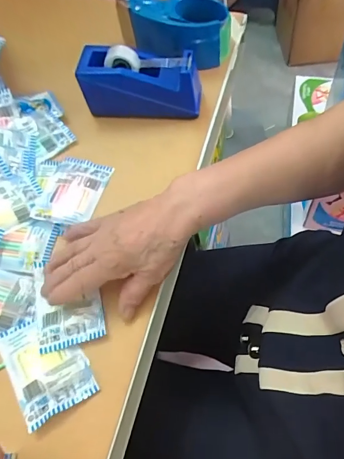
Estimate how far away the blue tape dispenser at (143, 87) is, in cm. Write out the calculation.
Edges: (77, 80), (201, 84)
Physical size ~ 16.6 cm
Size in pixels = sqrt((201 - 77)**2 + (84 - 80)**2) = 124 px
Focal length ~ 350 px
Depth = focal length * physical size / size in pixels = 350 * 16.6 / 124 = 46.9 cm
